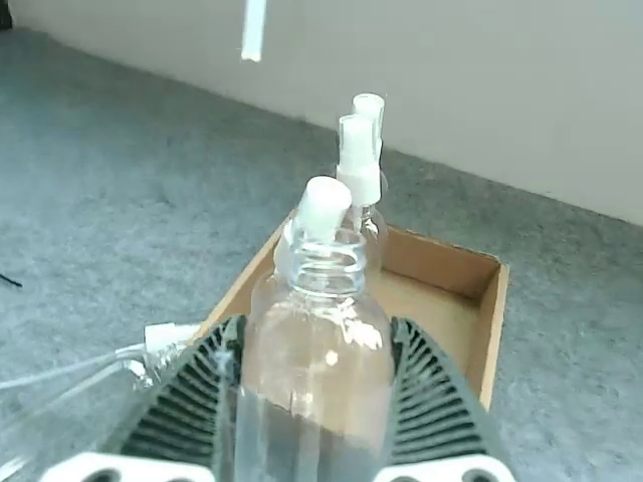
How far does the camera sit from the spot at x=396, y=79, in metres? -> The camera is 0.444 m from the spot at x=396, y=79.
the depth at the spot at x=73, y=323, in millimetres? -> It's roughly 290 mm from the lens.
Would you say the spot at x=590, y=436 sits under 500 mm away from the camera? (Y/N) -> Y.
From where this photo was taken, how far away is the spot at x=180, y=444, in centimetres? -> It's 8.1 cm away.
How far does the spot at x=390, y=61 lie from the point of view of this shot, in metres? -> The camera is 0.437 m from the spot at x=390, y=61.
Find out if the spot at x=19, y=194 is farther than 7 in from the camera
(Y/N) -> Y.
